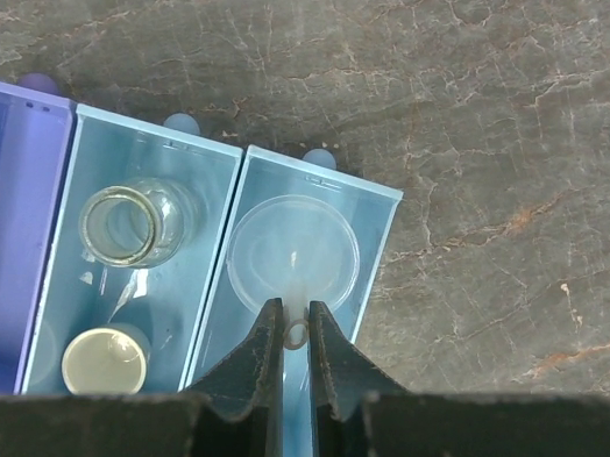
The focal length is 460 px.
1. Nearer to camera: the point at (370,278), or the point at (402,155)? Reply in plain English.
It's the point at (370,278).
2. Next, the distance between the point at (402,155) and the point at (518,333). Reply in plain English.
It's about 14.2 cm.
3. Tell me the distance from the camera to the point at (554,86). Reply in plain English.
28.8 cm from the camera.
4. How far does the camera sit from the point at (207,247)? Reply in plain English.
The camera is 28.0 cm from the point at (207,247).
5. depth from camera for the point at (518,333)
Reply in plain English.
About 30.0 cm.
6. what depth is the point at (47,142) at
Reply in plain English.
Approximately 26.9 cm.
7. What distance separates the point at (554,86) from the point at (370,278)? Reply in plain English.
18.3 cm or so.
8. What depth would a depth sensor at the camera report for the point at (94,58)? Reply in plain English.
It's 27.0 cm away.
